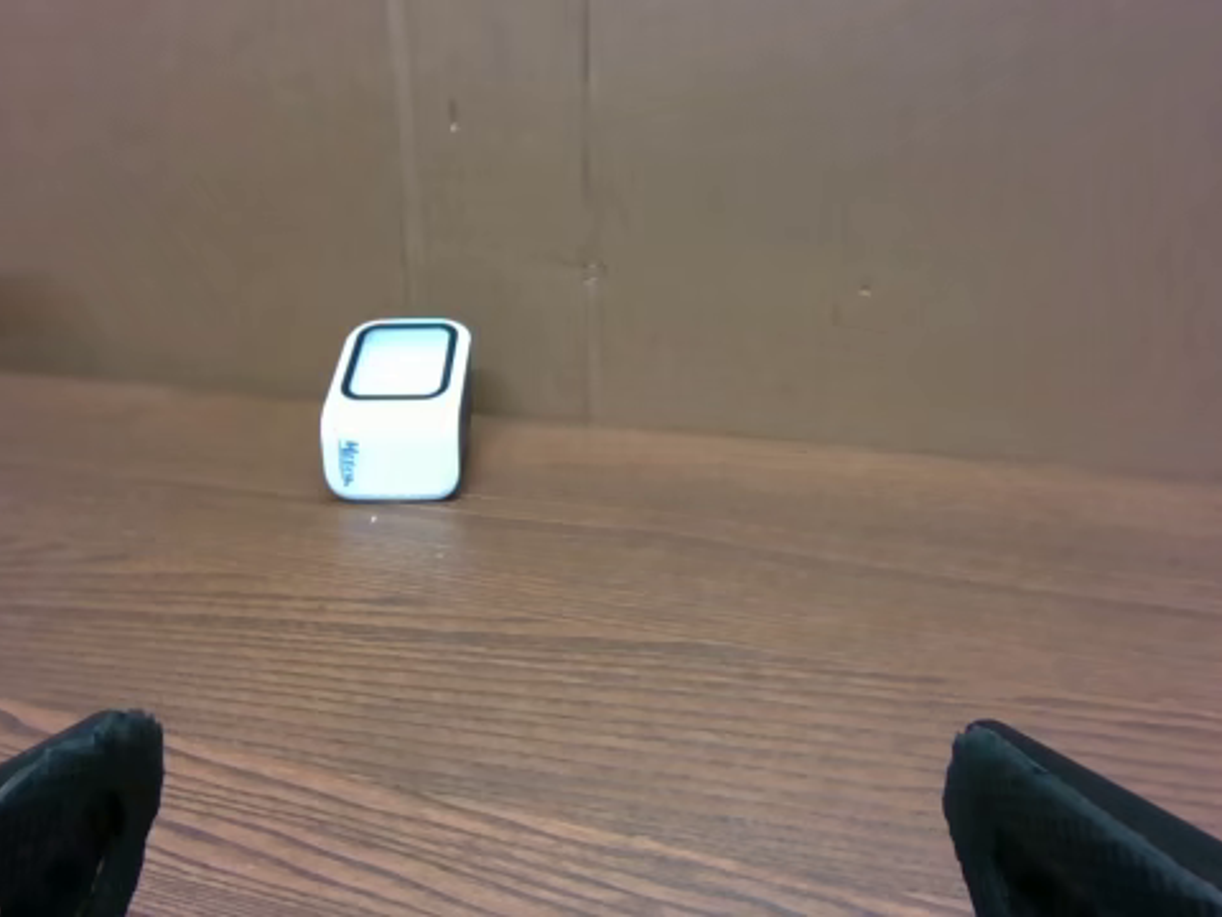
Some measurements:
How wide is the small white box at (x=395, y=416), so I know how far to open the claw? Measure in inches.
Best guess: 3.7 inches.
